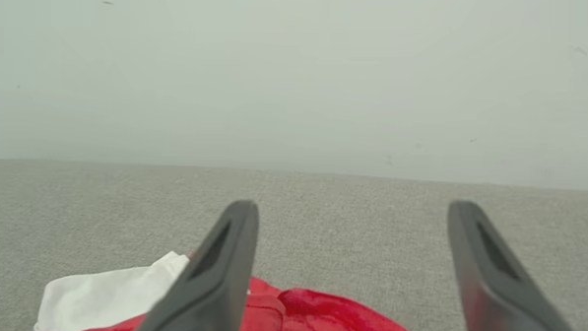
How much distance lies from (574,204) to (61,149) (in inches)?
30.22

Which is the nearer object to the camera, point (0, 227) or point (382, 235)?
point (382, 235)

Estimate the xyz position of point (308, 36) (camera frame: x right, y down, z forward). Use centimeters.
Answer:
(1.9, -16.2, 61.3)

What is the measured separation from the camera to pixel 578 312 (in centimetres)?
28.7

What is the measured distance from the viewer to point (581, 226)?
1.225ft

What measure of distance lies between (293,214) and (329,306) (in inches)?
6.59

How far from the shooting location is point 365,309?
26.1 centimetres

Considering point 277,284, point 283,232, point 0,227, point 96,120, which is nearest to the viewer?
point 277,284

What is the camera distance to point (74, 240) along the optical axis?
16.95 inches

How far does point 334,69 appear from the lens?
2.036 ft

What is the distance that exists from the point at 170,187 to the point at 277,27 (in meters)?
0.249

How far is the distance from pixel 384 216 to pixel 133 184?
0.278 meters

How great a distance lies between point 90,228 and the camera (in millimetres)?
447

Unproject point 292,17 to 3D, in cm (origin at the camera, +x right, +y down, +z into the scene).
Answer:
(-0.1, -18.5, 60.8)

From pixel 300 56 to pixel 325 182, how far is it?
0.208 metres

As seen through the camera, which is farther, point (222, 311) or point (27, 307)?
point (27, 307)

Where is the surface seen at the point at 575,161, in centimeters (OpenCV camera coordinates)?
(35.6, -0.7, 57.1)

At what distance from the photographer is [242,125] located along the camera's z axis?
2.299ft

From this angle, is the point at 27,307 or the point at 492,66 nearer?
the point at 27,307

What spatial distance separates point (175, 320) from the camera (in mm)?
79

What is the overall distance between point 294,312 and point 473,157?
1.382 ft

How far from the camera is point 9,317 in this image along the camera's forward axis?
35.0 cm

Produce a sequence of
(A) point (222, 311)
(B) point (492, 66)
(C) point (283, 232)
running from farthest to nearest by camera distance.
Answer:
(B) point (492, 66)
(C) point (283, 232)
(A) point (222, 311)
